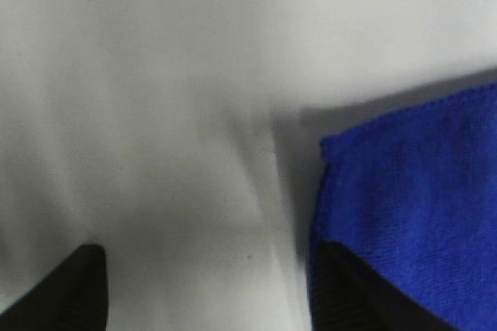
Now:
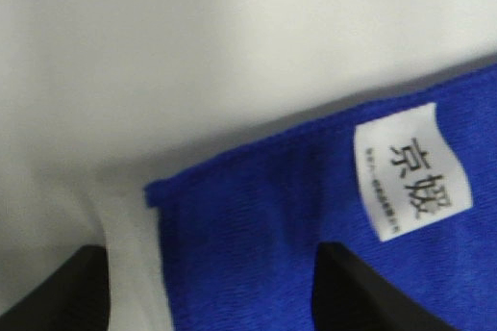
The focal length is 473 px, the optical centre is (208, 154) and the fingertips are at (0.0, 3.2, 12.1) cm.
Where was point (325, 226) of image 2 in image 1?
[466, 197]
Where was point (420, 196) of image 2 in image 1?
out of view
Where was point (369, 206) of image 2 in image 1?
out of view
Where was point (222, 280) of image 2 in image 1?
[358, 243]
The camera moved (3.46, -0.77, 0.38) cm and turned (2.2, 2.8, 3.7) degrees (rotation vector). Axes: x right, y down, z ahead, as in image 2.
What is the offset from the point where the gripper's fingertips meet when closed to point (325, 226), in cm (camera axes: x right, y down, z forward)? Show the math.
In image 1: (466, 197)
Lens distortion: small
Corrected for the turn = (466, 197) rotated by (-2.2, -2.8, -3.7) degrees = (440, 198)
Shift in x = 440 − 325 = 115 px
Pixels from centre = 440 − 208 = 232 px
Depth = (focal length × move right − pixels from centre × move ahead) / shift = (473 × 3.46 − 232 × 0.38) / 115 = (1636.58 − 88.16) / 115 = 1548.42 / 115 = 13.5 cm
Right of the camera = (x − centre x) × depth / focal length = (325 − 208) × 13.5 / 473 = 3.3 cm
Down from the camera = (y − centre y) × depth / focal length = (226 − 154) × 13.5 / 473 = 2.1 cm
Offset = (right, down, depth) − fingertips = (3.3, 2.1, 13.5) − (0.0, 3.2, 12.1) = (3.3, -1.1, 1.4) cm
Between the fingers? no
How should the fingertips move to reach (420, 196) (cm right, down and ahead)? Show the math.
In image 1: out of view, so can't triangulate
Depth ≈ 12.9 cm
Right of the camera = (x − centre x) × depth / focal length = (420 − 208) × 12.9 / 473 = 5.8 cm
Down from the camera = (y − centre y) × depth / focal length = (196 − 154) × 12.9 / 473 = 1.1 cm
Offset = (right, down, depth) − fingertips = (5.8, 1.1, 12.9) − (0.0, 3.2, 12.1) = (5.8, -2.1, 0.8) cm
Between the fingers? no
